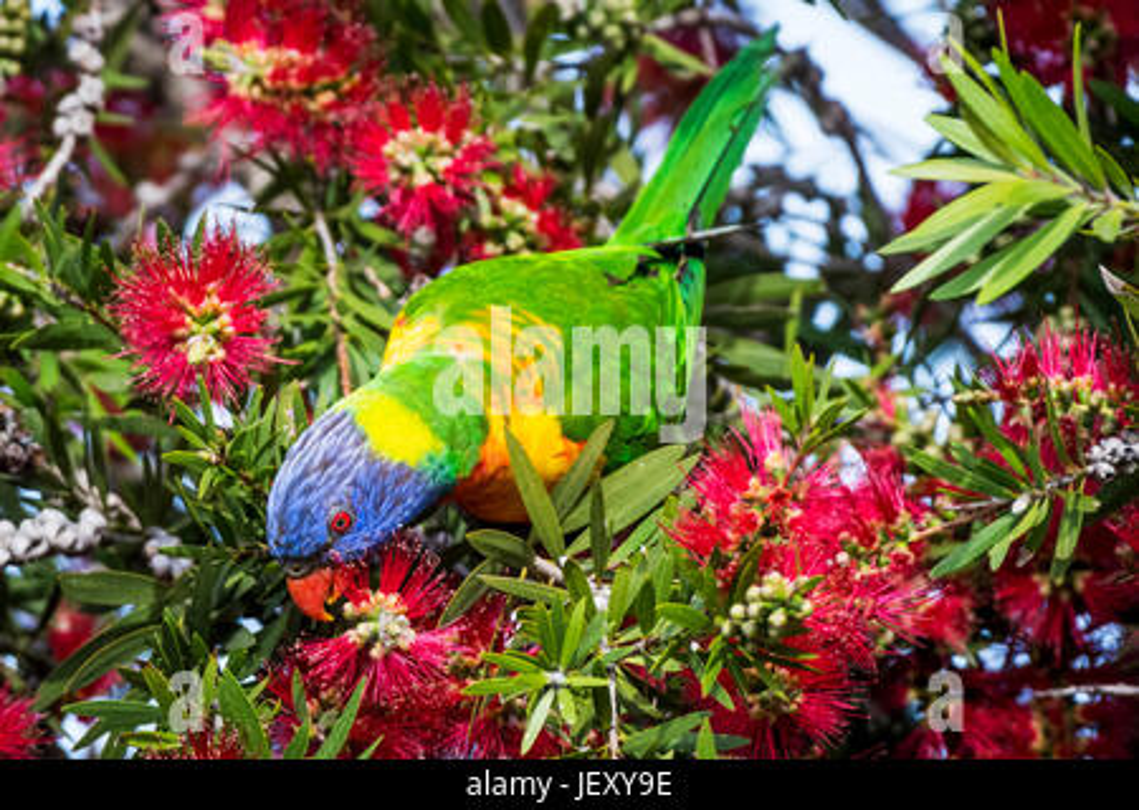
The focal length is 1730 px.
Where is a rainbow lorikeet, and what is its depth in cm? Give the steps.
Pixel: (510, 393)
Opposite edges: (287, 570), (773, 79)
Size in the image = sqrt((773 - 287)**2 + (570 - 79)**2) = 691 px
True size ~ 25.0 cm
Depth = focal length * true size / size in the image = 1730 * 25.0 / 691 = 62.6 cm
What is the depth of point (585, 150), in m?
0.719
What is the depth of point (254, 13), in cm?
67.7
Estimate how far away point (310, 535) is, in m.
0.565
